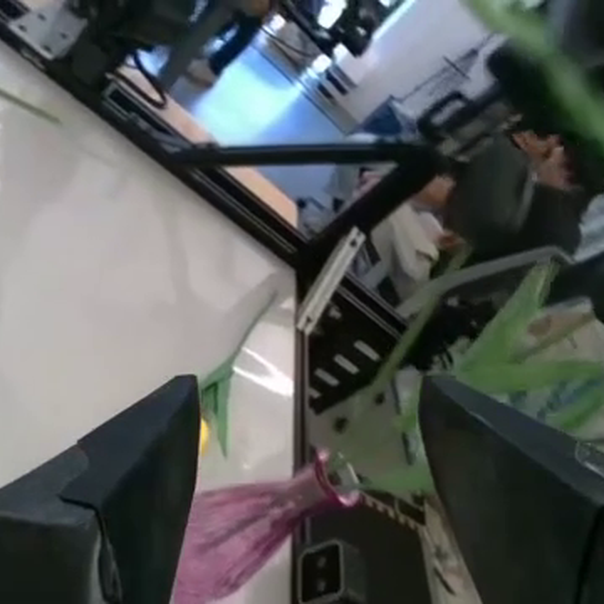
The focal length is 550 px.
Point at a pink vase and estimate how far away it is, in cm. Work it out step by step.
Location: (245, 517)
Opposite edges: (222, 489), (271, 555)
Size in pixels = √((271 − 222)² + (555 − 489)²) = 82 px
True size ≈ 5.1 cm
Distance from the camera = focal length × true size ÷ size in pixels = 550 × 5.1 ÷ 82 = 34.2 cm
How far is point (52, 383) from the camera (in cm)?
39.0
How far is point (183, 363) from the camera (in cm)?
49.6
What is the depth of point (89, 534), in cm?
5.6
